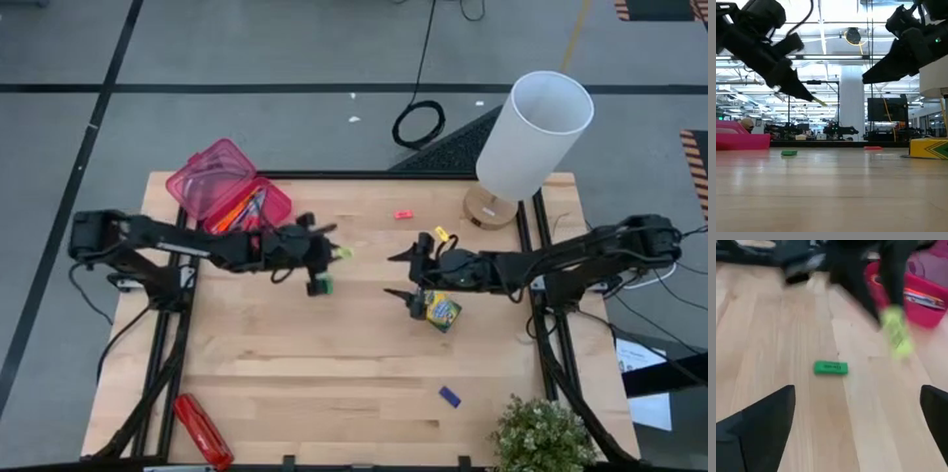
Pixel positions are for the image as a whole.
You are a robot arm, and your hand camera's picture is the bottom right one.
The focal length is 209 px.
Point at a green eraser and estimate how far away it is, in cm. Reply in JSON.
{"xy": [830, 367], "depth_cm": 29.9}
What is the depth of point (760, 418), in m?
0.070
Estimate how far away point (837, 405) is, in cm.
26.4
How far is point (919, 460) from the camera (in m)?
0.230
